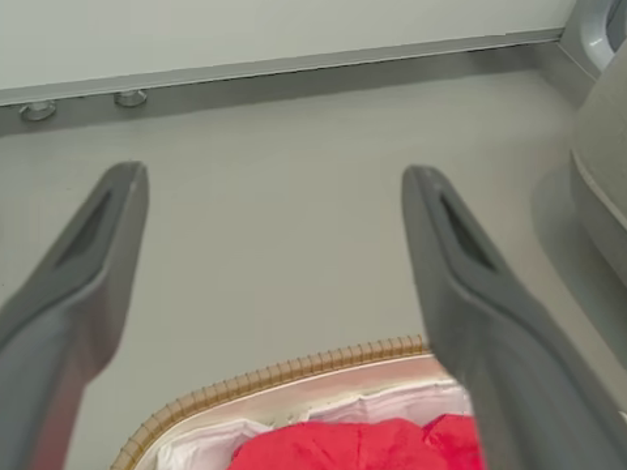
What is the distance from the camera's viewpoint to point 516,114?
81.2cm

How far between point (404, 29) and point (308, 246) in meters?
0.285

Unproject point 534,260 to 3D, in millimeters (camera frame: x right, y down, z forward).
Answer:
(222, 23, 667)

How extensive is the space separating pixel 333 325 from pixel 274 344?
0.057m

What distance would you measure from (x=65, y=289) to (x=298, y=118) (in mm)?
692

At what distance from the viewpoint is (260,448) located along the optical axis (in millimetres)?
392

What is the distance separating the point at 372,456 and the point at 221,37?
0.438 meters

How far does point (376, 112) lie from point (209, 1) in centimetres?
26.5

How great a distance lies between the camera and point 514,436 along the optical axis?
0.072 m

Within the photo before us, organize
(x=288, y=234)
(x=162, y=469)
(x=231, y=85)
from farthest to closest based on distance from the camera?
(x=231, y=85), (x=288, y=234), (x=162, y=469)

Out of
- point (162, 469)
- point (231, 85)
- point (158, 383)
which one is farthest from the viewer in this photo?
point (231, 85)

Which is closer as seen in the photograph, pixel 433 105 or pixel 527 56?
pixel 433 105

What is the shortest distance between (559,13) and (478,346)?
82.1 centimetres

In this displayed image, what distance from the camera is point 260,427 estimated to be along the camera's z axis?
402 millimetres

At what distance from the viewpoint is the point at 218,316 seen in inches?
22.63

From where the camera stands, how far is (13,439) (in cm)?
6.4

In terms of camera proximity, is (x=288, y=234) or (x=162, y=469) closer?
(x=162, y=469)

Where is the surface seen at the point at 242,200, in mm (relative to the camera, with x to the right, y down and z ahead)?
(-73, -37, 661)

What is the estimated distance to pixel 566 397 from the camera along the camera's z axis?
72 millimetres

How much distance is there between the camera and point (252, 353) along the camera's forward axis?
0.560m

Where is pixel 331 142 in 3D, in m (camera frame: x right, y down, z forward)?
(0.022, -0.108, 0.735)

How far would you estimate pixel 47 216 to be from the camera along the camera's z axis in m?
0.611

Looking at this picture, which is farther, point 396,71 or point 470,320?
point 396,71
